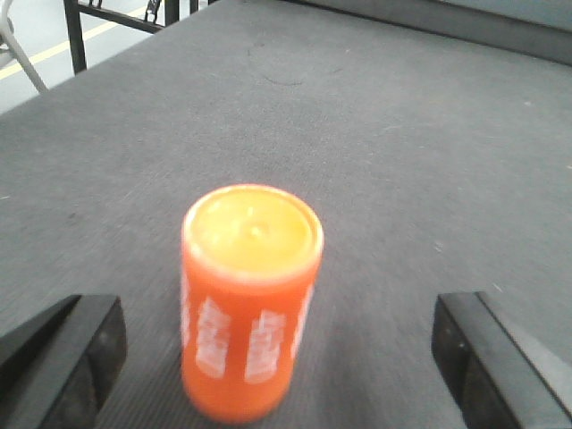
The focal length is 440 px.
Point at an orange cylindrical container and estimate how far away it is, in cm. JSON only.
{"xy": [253, 239], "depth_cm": 13.6}
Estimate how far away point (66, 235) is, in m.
0.208
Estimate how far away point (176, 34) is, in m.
0.409
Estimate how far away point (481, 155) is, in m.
0.323
